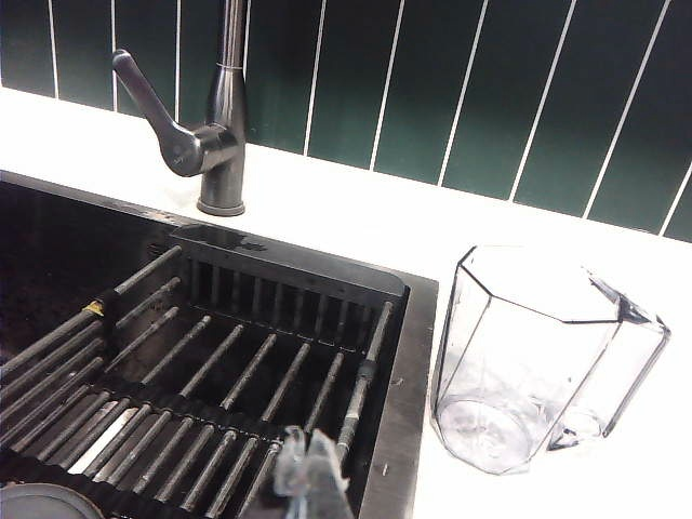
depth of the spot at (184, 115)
About 22.2in.

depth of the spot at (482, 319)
About 8.9in.

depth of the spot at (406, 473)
About 9.5in.

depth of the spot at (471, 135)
About 19.8in.

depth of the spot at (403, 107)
About 20.1in.

